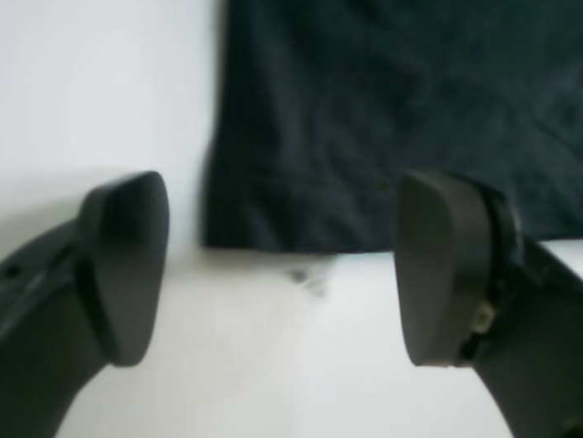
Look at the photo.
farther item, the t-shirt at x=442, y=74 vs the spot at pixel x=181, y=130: the t-shirt at x=442, y=74
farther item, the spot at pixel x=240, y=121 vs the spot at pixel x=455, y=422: the spot at pixel x=455, y=422
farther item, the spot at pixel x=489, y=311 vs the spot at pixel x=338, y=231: the spot at pixel x=338, y=231
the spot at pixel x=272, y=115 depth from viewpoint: 0.13 m
